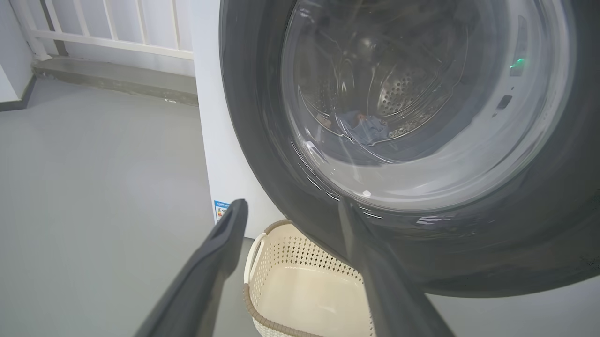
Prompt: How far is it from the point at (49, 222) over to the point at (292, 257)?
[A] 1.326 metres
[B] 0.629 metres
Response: B

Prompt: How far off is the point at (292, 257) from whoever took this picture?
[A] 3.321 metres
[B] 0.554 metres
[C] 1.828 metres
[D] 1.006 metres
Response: B

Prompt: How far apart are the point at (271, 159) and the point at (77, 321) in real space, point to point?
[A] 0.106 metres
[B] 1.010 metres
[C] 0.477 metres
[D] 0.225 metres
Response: C

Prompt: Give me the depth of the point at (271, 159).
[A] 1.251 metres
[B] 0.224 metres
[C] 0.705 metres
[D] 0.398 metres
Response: D

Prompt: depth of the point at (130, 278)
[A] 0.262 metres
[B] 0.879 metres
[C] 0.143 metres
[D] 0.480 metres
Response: D

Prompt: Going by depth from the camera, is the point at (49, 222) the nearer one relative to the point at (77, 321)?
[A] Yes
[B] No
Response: B

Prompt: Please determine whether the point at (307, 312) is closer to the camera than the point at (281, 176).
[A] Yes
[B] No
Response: B

